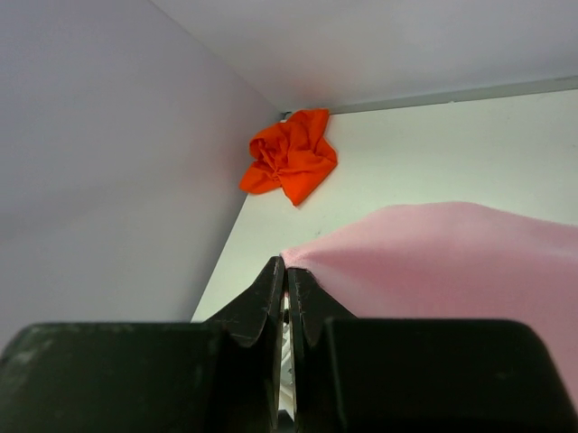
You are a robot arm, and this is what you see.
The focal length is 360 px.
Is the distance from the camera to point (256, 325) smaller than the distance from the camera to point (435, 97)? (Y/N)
Y
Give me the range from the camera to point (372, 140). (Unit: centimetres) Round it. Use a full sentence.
Point (372, 140) has a depth from the camera of 71 cm.
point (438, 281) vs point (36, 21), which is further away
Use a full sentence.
Of the pair point (438, 281) and point (36, 21), the one farther out is point (36, 21).
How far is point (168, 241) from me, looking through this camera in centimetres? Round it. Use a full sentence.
Point (168, 241) lies at roughly 84 cm from the camera.
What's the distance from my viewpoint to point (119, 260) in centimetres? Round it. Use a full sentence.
Point (119, 260) appears at a camera distance of 77 cm.
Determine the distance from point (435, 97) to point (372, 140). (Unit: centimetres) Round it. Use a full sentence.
Going straight from point (435, 97) to point (372, 140) covers 14 cm.
